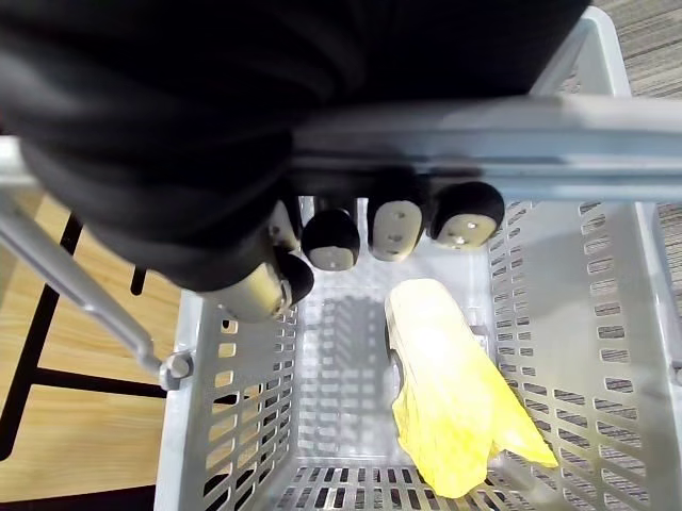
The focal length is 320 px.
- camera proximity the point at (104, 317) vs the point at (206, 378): The point at (104, 317)
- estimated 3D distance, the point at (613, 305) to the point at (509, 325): 119 mm
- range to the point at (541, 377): 251 mm
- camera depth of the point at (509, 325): 299 mm
